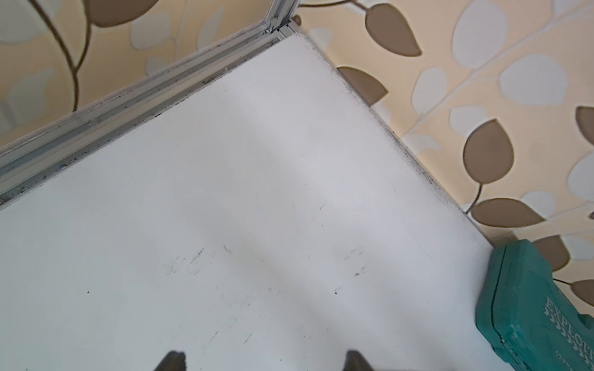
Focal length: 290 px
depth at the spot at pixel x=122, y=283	25 centimetres.
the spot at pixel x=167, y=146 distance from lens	32 centimetres.
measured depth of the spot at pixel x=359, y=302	37 centimetres.
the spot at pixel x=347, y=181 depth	45 centimetres.
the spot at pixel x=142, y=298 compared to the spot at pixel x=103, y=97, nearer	The spot at pixel x=142, y=298.
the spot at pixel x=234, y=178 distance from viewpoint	35 centimetres.
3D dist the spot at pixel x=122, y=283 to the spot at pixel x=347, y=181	33 centimetres.
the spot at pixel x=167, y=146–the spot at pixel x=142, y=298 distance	16 centimetres.
